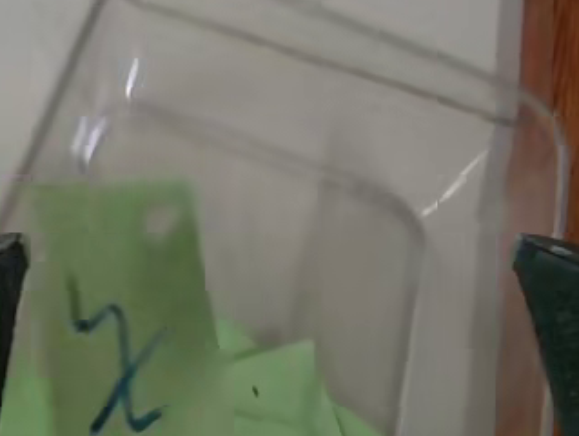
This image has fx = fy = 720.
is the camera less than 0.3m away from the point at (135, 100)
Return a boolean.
True
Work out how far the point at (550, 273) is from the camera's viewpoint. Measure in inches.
3.8
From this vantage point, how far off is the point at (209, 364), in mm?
146
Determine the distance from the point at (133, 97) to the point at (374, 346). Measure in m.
0.090
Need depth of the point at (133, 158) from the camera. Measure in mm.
181
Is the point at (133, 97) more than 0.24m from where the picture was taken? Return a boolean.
False
